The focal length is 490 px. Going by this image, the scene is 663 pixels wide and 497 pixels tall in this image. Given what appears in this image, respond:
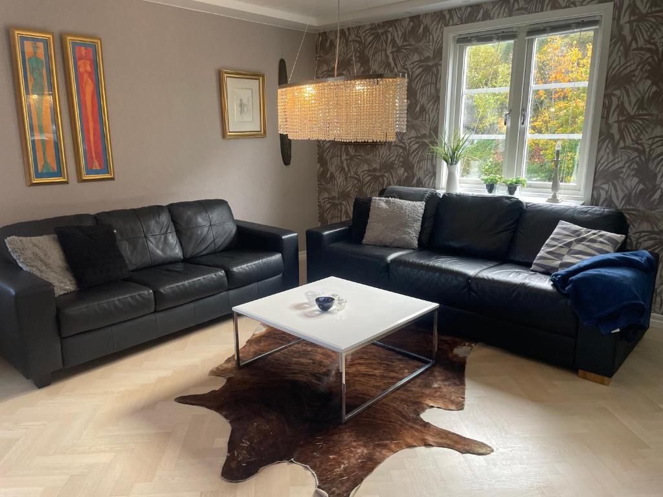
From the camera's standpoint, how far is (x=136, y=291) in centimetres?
319

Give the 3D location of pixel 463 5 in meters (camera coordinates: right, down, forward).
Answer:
(1.12, -2.05, 4.16)

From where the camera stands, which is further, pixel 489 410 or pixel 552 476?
pixel 489 410

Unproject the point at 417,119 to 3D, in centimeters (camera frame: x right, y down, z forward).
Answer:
(82, -122, 466)

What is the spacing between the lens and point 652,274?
306cm

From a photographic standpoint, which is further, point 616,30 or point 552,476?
point 616,30

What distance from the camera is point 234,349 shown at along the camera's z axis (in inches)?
133

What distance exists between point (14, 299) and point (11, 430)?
0.67m

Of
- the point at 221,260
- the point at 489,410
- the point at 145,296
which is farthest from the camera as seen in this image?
the point at 221,260

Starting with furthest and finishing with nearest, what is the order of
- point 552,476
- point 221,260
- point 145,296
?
point 221,260, point 145,296, point 552,476

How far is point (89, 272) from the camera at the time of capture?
3219 millimetres

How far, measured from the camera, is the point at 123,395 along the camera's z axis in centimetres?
278

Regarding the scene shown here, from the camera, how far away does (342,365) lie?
2391 millimetres

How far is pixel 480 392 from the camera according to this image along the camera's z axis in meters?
2.77

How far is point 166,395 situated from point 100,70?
249 cm

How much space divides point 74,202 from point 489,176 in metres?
3.38

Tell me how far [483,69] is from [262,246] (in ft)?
8.11

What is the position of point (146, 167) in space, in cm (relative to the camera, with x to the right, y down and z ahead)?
(-154, -68, 411)

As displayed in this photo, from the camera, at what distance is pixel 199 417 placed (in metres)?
2.54

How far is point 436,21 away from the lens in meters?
4.37

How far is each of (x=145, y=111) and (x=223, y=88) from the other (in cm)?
80

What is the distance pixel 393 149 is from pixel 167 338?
2.78m

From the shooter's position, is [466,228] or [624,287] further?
[466,228]
